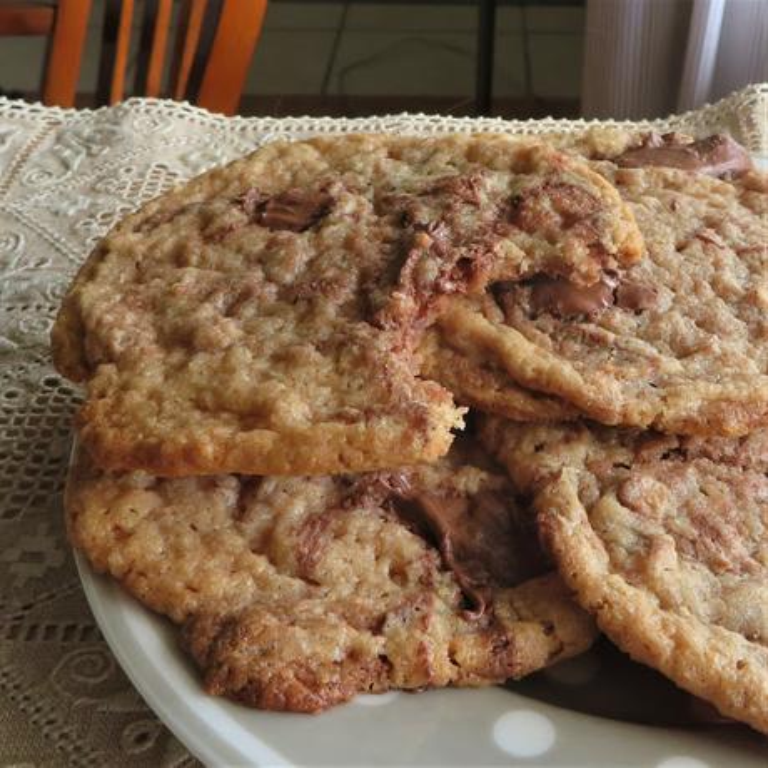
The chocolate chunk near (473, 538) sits 287 millimeters from the camera.
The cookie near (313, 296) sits 302 millimeters from the camera.
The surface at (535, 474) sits 291 millimeters from the camera.
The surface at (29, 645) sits 315 millimeters from the camera.
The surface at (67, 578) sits 328 millimeters from the camera.
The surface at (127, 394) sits 292 millimeters from the camera.
